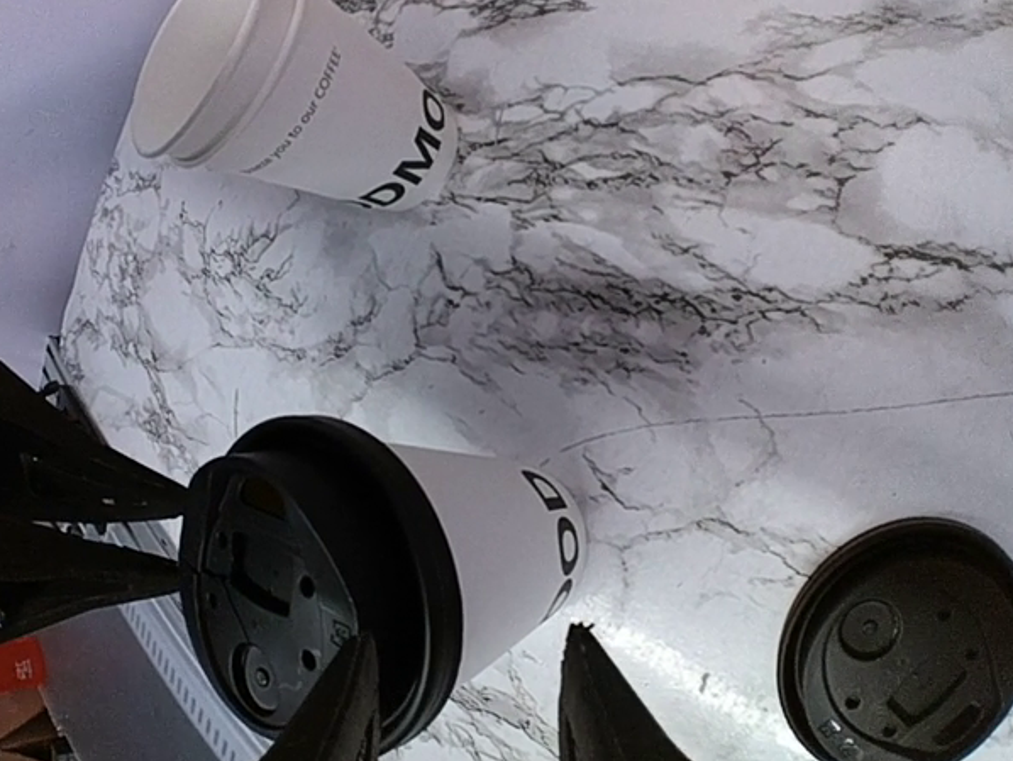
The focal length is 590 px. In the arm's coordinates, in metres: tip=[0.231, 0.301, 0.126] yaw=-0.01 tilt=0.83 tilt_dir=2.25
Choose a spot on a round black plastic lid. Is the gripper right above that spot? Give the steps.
Round black plastic lid: at (900, 641)
Where the gripper would land: (657, 555)
Error right in the picture ~ 0.084 m
Error up in the picture ~ -0.024 m
Picture right, in the arm's axes = (cos(yaw), sin(yaw)) = (cos(-0.01), sin(-0.01)) = (1.000, -0.010)
Picture up, in the arm's axes = (-sin(yaw), cos(yaw)) = (0.010, 1.000)
Move = error right * picture right + error up * picture up = 0.084 * (1.000, -0.010) + (-0.024) * (0.010, 1.000) = (0.084, -0.025) m
Target = tip + move = (0.231, 0.301) + (0.084, -0.025) = (0.315, 0.276) m
Distance to move = sqrt(0.084**2 + (-0.025)**2) = 0.088 m
Lined up (within 0.02 m)? 0.088 >= 0.02, so no
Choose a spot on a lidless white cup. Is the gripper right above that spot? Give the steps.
Lidless white cup: at (263, 82)
Where the gripper would land: (657, 555)
Error right in the picture ~ -0.079 m
Error up in the picture ~ 0.151 m
Picture right, in the arm's axes = (cos(yaw), sin(yaw)) = (cos(-0.01), sin(-0.01)) = (1.000, -0.010)
Picture up, in the arm's axes = (-sin(yaw), cos(yaw)) = (0.010, 1.000)
Move = error right * picture right + error up * picture up = -0.079 * (1.000, -0.010) + 0.151 * (0.010, 1.000) = (-0.077, 0.152) m
Target = tip + move = (0.231, 0.301) + (-0.077, 0.152) = (0.154, 0.453) m
Distance to move = sqrt((-0.077)**2 + 0.152**2) = 0.170 m
Lined up (within 0.02 m)? 0.170 >= 0.02, so no
